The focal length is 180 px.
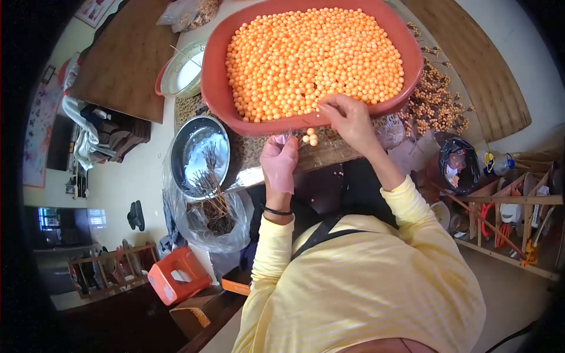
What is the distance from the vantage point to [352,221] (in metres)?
0.36

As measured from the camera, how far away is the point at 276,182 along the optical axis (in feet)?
1.02

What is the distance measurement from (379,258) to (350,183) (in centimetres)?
27.7

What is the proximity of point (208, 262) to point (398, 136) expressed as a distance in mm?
1154

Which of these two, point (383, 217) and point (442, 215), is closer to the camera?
point (383, 217)

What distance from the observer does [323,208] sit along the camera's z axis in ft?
2.86

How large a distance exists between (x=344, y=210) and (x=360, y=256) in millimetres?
244

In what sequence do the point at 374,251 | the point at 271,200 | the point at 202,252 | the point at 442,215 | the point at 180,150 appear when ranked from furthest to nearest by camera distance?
the point at 202,252
the point at 442,215
the point at 180,150
the point at 271,200
the point at 374,251

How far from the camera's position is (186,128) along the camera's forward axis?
1.317ft

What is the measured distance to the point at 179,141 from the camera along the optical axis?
1.340 ft

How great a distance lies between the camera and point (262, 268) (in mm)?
331

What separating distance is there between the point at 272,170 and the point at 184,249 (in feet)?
3.46

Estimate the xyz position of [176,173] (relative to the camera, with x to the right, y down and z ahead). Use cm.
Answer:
(-33.7, -1.0, 40.9)

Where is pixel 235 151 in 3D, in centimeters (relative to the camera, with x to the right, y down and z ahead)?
(-15.1, -6.1, 40.5)

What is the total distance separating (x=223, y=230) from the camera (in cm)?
85.0

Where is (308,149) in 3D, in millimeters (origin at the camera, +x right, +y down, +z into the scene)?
(18, -60, 390)

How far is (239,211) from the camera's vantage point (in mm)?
749

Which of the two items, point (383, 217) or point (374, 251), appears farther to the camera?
point (383, 217)

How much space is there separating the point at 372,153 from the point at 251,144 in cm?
26.3

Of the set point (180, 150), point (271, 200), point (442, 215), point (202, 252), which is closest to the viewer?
point (271, 200)

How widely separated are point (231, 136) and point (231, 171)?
0.09 m

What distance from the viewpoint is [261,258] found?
33.6cm

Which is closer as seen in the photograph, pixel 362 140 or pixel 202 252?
pixel 362 140
